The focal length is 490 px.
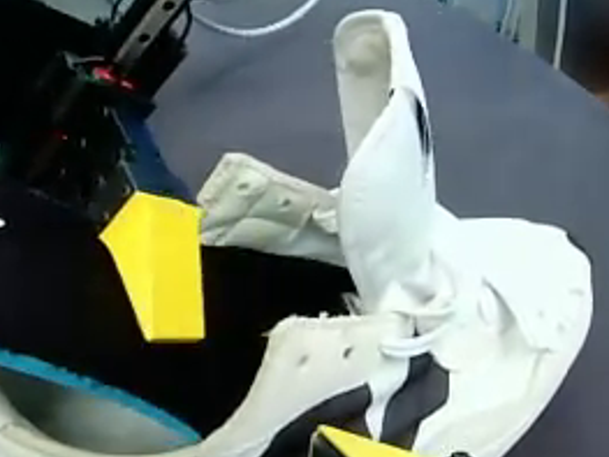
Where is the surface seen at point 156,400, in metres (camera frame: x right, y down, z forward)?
(-0.034, 0.042, 0.109)

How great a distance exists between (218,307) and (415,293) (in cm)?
6.4

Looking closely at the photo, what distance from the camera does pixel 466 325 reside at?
17.3 centimetres

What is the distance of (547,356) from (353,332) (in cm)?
10.2

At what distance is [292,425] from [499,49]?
20.99 inches

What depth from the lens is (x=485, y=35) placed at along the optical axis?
1.829 ft

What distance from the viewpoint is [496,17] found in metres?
2.502

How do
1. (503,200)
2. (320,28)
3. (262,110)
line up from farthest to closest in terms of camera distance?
(320,28) > (262,110) > (503,200)

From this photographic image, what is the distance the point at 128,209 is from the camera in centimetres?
12.7

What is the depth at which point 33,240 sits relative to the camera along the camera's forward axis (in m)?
0.105

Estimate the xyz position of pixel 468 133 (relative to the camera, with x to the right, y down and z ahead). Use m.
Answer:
(0.143, -0.077, 0.394)

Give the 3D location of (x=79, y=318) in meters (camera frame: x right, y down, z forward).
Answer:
(-0.051, 0.021, 0.103)

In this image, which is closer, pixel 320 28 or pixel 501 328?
pixel 501 328

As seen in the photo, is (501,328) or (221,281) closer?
(221,281)

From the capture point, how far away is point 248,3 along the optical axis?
0.681 metres

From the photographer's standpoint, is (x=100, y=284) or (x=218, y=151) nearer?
(x=100, y=284)

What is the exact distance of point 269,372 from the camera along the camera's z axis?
12.4cm

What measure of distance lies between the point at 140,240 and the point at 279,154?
10.27 inches

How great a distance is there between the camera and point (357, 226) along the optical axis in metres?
0.130

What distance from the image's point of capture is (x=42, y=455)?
115mm

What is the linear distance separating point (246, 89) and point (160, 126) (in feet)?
0.315

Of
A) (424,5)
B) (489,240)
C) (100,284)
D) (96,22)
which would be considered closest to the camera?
(100,284)

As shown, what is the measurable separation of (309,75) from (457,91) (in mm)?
149
